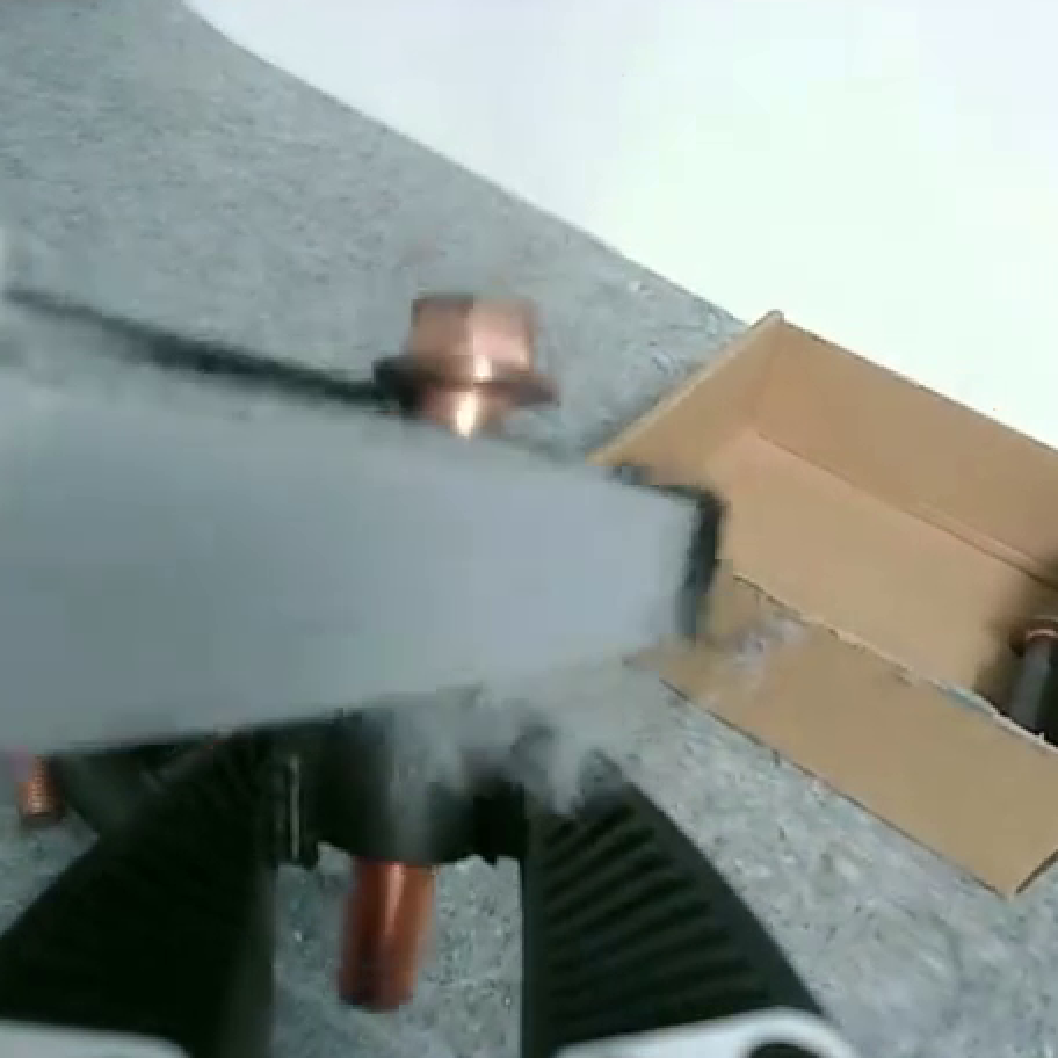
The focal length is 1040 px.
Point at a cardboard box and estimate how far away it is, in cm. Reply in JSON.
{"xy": [896, 527], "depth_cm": 37.9}
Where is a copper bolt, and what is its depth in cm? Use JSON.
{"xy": [386, 917], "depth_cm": 11.1}
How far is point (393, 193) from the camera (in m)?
0.52
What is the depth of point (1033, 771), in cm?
24.4
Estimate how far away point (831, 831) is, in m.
0.27
